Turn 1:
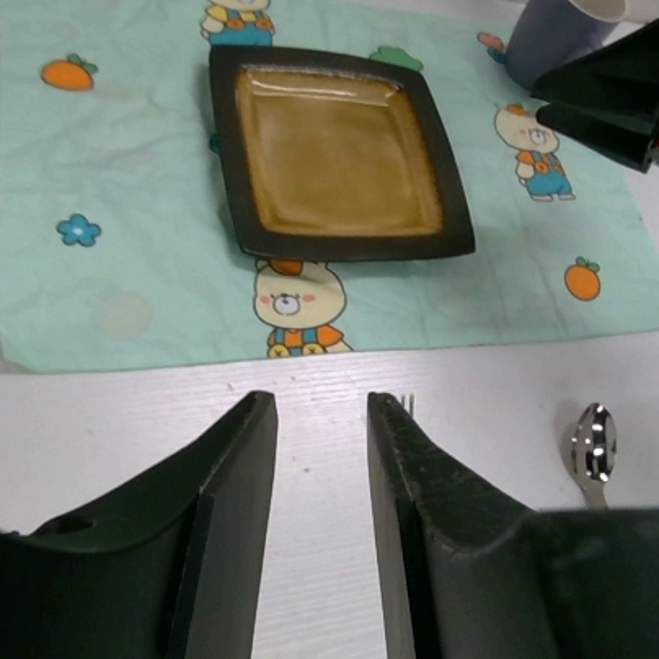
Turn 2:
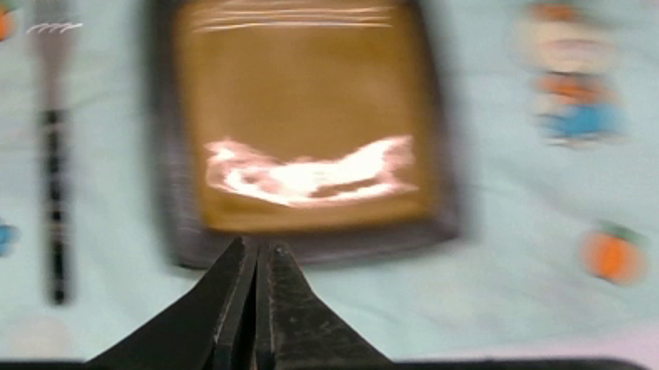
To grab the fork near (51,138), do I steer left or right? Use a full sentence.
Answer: Compared with the jaws, the fork near (51,138) is off to the left.
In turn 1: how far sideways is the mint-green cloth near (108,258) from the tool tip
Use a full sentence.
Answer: Measured sideways from the fingers, the position of the mint-green cloth near (108,258) is 14.8 cm left.
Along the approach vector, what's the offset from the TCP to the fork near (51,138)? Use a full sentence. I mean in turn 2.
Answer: Looking down the gripper's axis, the fingertips are behind the fork near (51,138) by 19.4 cm.
